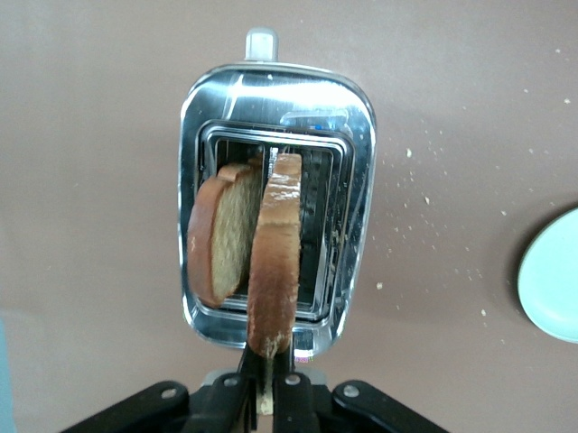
Prompt: quick q: the toaster seen at column 270, row 86 under 0.4m from the cam?
(A) No
(B) Yes
Response: (B)

Prompt: Pick the nearer of the spot at pixel column 540, row 107 and the brown bread slice seen at column 274, row 262.
(A) the spot at pixel column 540, row 107
(B) the brown bread slice seen at column 274, row 262
Response: (B)

Prompt: The spot at pixel column 332, row 94 is how far from the camera?
(A) 0.24m
(B) 0.38m
Response: (A)

Prompt: Is the spot at pixel column 66, row 45 set back farther from the camera than the spot at pixel column 545, row 396?
(A) No
(B) Yes
Response: (A)

